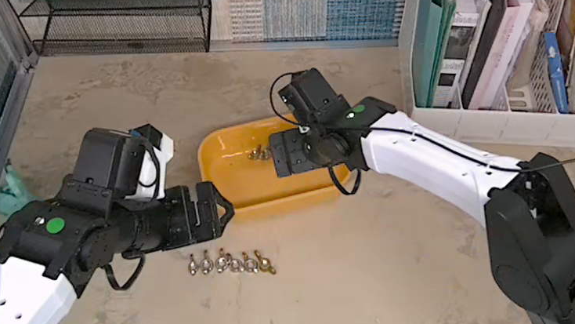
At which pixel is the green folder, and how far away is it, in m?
(435, 18), 0.856 m
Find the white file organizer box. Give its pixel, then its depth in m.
(515, 30), 0.958 m
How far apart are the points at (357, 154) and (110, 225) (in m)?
0.29
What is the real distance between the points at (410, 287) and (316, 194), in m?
0.20
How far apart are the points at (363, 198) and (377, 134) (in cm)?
34.9
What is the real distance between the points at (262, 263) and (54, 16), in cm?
64.2
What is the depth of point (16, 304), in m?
0.47
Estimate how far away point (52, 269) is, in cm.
48.7
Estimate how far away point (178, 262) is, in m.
0.94
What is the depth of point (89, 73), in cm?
119.6
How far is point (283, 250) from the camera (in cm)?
94.5
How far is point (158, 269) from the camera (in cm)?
93.7
